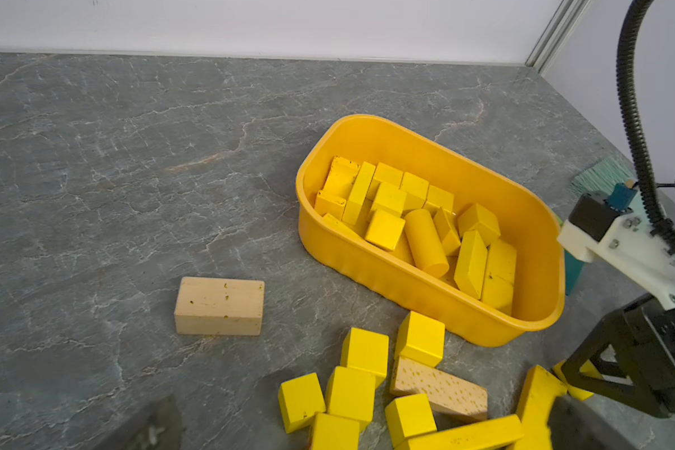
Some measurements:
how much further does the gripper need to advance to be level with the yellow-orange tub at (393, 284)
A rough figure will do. Still 19 centimeters.
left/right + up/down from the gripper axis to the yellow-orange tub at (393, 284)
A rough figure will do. Shift 3 centimeters right and 11 centimeters down.
